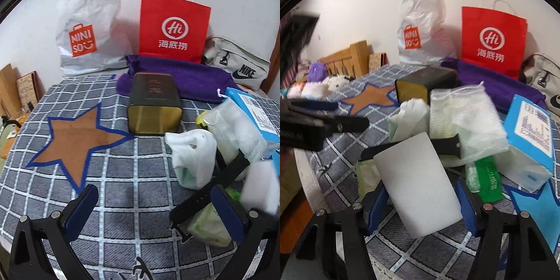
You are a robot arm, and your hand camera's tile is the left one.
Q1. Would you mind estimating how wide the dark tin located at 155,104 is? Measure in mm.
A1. 74 millimeters

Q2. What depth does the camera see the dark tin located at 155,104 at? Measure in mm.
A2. 175 millimeters

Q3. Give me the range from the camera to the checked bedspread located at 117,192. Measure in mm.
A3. 159 millimeters

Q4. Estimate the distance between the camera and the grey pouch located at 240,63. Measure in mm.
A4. 367 millimeters

